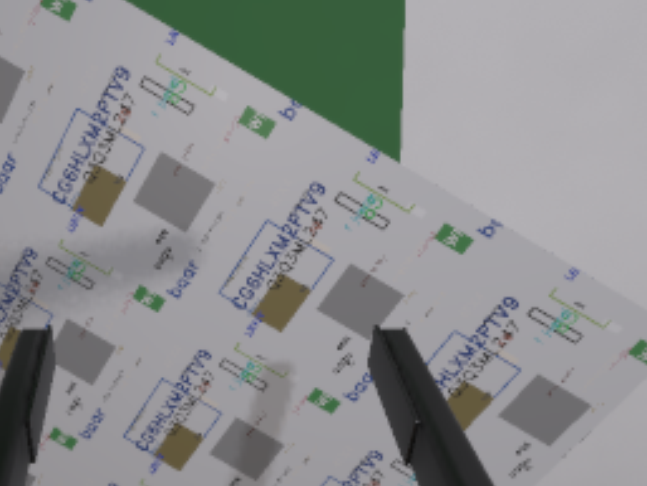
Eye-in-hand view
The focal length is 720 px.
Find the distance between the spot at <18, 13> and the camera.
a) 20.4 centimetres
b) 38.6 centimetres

a

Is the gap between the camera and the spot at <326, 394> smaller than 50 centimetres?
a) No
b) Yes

b

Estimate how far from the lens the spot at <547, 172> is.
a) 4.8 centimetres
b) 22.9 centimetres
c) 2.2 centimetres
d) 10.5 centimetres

b

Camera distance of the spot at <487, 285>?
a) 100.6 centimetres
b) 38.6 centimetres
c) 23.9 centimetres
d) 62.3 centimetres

c

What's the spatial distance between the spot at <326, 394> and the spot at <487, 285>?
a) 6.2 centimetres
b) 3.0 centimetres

a

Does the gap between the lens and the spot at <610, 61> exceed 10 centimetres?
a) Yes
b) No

a

